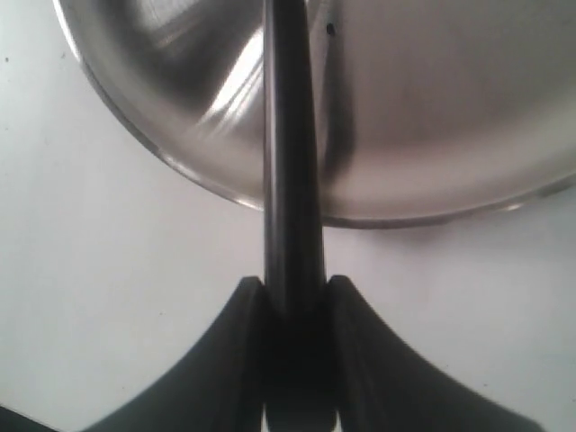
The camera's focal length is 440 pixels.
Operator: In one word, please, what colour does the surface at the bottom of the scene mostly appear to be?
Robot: White
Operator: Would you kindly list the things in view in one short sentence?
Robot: A shiny metal plate or shallow bowl, a long dark object and dark gripper fingers are seen over a pale surface.
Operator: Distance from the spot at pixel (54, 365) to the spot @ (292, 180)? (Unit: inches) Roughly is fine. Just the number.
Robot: 6
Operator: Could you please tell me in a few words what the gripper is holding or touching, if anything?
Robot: A long, dark, slim object
